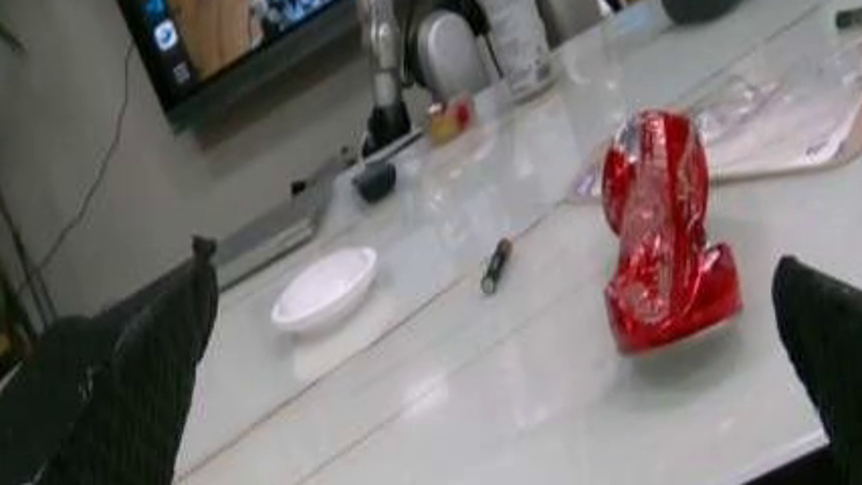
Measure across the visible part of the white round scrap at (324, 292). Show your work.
Actual size ~ 9.2 cm
Edges: (273, 318), (376, 267)
Size in the image = sqrt((376 - 273)**2 + (318 - 267)**2) = 115 px
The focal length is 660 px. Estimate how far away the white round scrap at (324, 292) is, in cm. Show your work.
Depth = focal length * actual size / size in the image = 660 * 9.2 / 115 = 52.8 cm
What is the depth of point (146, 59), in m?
2.392
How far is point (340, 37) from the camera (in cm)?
247.7
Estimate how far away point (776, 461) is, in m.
0.225
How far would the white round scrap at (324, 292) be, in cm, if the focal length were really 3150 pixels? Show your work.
Depth = focal length * actual size / size in the image = 3150 * 9.2 / 115 = 252.0 cm
